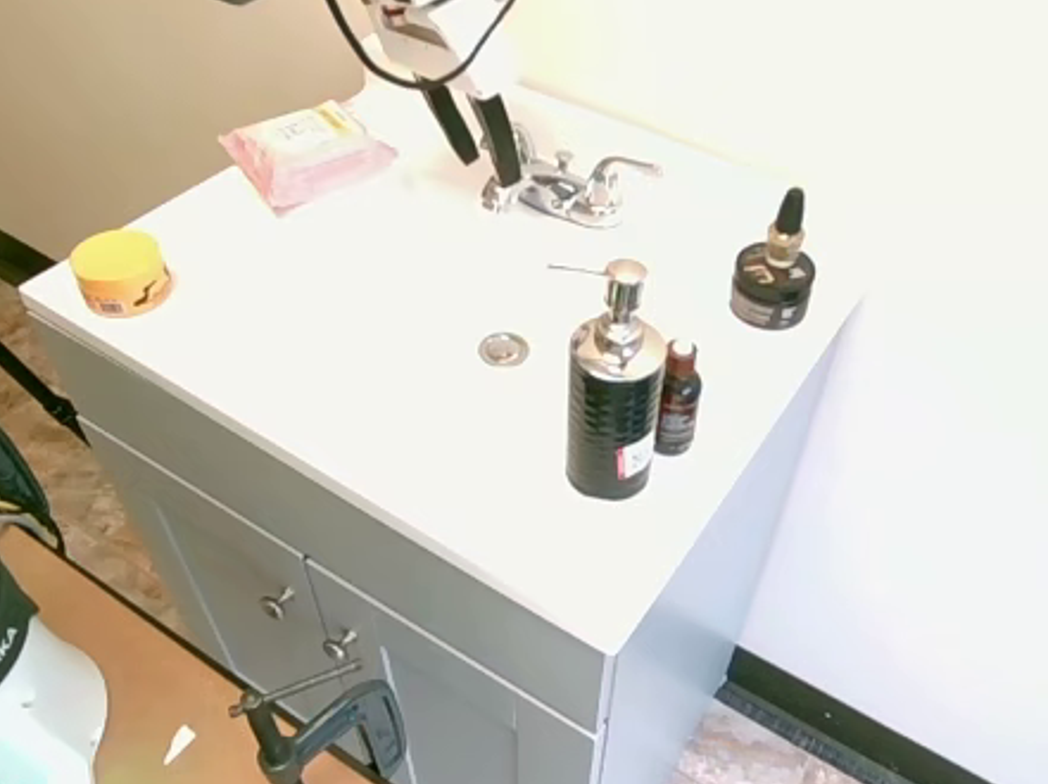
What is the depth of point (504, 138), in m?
0.787
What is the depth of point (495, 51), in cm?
70.6
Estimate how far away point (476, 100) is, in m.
0.751
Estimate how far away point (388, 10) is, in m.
0.751
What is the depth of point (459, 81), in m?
0.733
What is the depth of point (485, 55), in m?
0.704
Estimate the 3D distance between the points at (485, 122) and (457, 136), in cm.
10.4
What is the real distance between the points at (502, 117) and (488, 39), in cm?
8.3
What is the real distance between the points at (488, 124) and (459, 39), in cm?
9.0
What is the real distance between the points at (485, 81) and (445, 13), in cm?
5.6
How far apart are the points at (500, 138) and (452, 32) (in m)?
0.113
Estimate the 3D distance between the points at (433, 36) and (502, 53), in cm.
6.7
